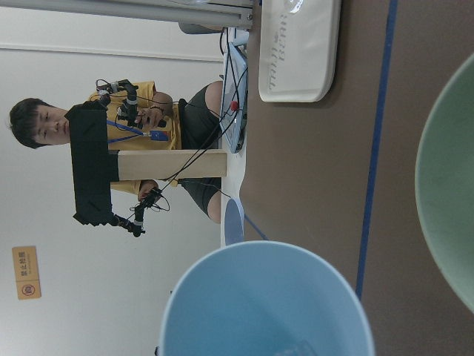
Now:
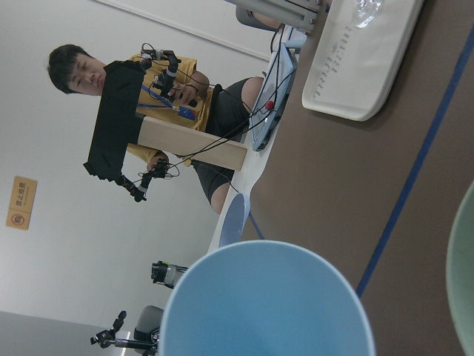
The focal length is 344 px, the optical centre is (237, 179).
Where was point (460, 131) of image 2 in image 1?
[405, 87]
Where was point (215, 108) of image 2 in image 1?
[184, 123]
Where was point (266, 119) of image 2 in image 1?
[235, 120]
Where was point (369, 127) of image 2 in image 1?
[326, 104]
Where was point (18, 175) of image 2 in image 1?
[15, 246]
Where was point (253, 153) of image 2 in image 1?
[233, 156]
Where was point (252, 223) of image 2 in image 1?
[250, 224]
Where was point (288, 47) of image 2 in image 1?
[236, 45]
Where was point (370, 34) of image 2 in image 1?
[304, 16]
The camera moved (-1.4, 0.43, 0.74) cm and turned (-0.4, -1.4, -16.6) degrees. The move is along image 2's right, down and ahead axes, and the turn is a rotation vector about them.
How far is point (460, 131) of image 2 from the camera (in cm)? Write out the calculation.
In image 1: (405, 87)
Lens distortion: small
Corrected for the turn = (405, 87) rotated by (0.4, 1.4, 16.6) degrees = (436, 137)
Disparity in x = 436 - 460 = -24 px
Pixels from centre = 436 - 237 = 199 px
Depth = (focal length * move right - pixels from centre * move ahead) / disparity = (344 * (-1.4) - 199 * 0.74) / (-24) = (-481.6 - 147.26) / (-24) = -628.86 / (-24) = 26.2 cm
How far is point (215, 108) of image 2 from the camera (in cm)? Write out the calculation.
In image 1: (184, 123)
Lens distortion: small
Corrected for the turn = (184, 123) rotated by (0.4, 1.4, 16.6) degrees = (211, 109)
Disparity in x = 211 - 215 = -4 px, too small to triangulate
Estimated depth ~ 162.5 cm
